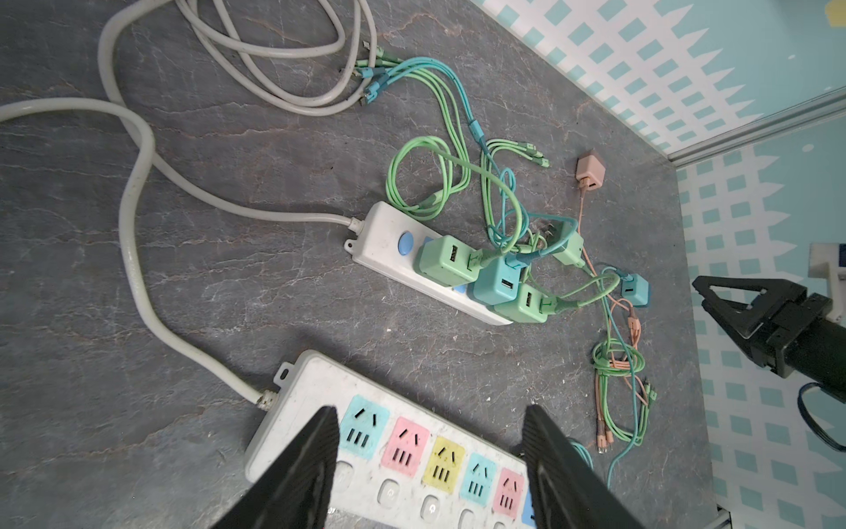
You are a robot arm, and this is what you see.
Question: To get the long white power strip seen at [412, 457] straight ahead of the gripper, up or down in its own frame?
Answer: down

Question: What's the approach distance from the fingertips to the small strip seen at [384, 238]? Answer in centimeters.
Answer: about 17.3 cm

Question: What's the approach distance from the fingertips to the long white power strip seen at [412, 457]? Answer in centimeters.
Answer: about 8.3 cm

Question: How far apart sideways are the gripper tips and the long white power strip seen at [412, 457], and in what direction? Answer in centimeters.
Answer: left 1.1 cm

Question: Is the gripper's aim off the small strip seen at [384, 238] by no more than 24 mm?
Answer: no

